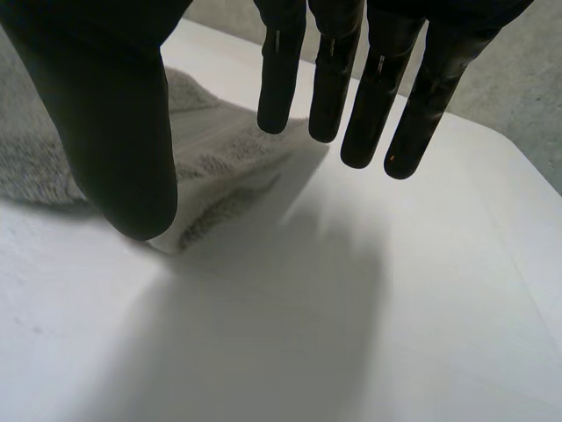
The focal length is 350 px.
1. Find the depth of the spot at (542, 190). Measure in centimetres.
I'd estimate 40.5 centimetres.
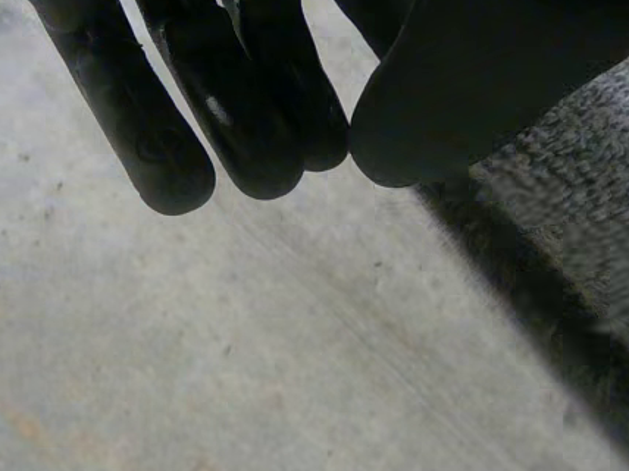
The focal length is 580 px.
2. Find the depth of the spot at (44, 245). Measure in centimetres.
I'd estimate 72.8 centimetres.
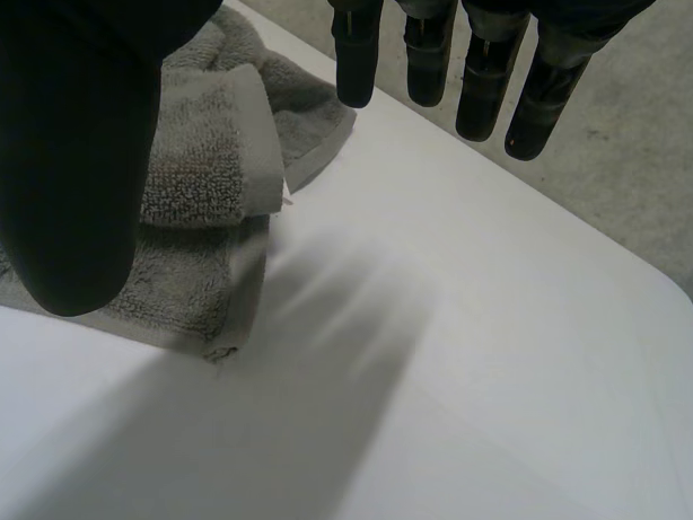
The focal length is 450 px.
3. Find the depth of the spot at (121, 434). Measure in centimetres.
I'd estimate 15.0 centimetres.
